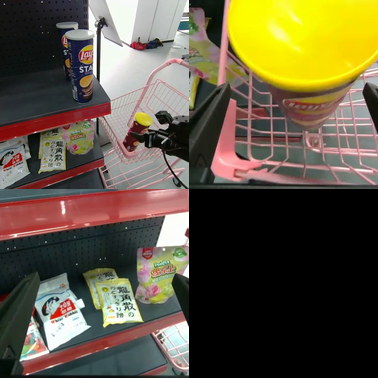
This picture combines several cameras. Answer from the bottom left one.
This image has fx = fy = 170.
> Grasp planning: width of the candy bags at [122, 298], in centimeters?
The candy bags at [122, 298] is approximately 12.5 cm in width.
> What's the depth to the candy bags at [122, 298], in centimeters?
In this image, the depth of the candy bags at [122, 298] is roughly 60.3 cm.
